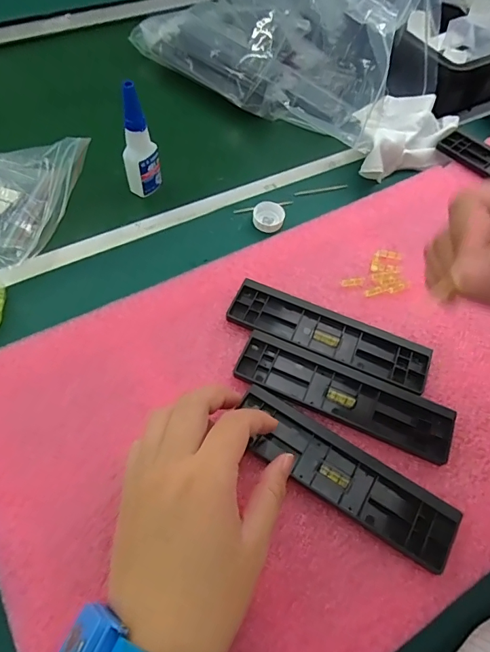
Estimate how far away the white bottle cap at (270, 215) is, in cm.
43.2
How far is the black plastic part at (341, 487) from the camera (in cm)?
29.1
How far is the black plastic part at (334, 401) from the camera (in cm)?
32.1
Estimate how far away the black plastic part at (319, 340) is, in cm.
34.7
